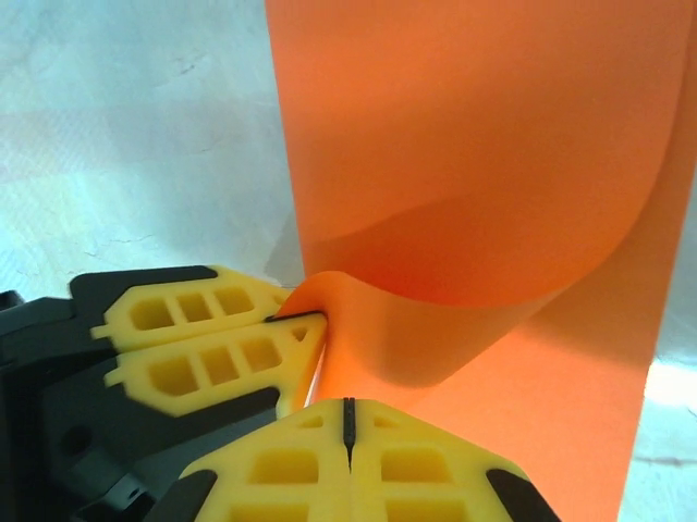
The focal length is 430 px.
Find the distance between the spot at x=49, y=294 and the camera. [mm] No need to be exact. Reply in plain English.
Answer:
The camera sees the spot at x=49, y=294 at a depth of 318 mm.
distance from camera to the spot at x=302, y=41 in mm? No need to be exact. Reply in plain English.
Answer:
The scene depth at the spot at x=302, y=41 is 115 mm.
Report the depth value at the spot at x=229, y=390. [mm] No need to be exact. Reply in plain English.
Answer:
Relative to the camera, the spot at x=229, y=390 sits at a depth of 102 mm.
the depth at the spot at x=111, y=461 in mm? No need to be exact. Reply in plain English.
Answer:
Along the camera's viewing axis, the spot at x=111, y=461 is 88 mm out.
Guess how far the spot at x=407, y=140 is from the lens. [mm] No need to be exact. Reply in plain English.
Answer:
From the look of it, the spot at x=407, y=140 is 106 mm from the camera.
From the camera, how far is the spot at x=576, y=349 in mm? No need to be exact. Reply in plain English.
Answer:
The range from the camera to the spot at x=576, y=349 is 97 mm.
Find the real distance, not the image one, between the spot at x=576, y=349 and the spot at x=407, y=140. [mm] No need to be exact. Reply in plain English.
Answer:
Between the spot at x=576, y=349 and the spot at x=407, y=140, the distance is 63 mm.
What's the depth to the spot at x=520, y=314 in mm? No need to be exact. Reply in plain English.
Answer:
The depth of the spot at x=520, y=314 is 103 mm.
